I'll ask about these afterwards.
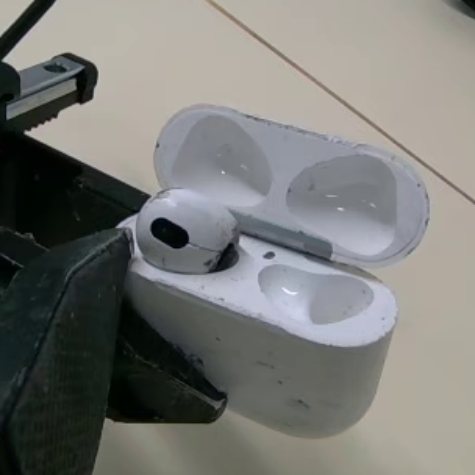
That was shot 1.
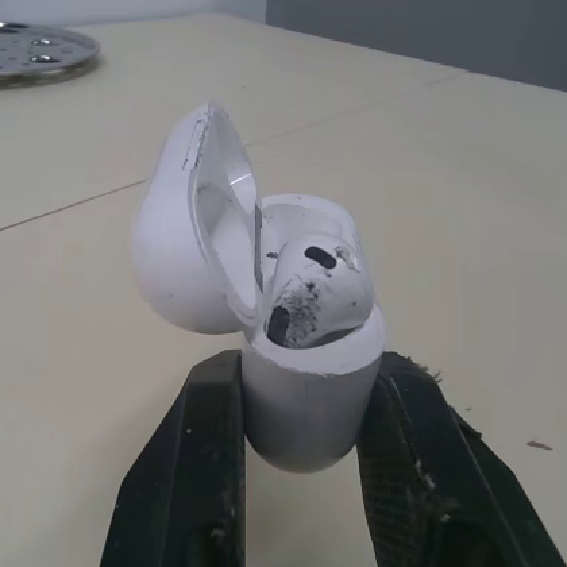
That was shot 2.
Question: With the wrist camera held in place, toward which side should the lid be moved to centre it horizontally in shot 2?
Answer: right

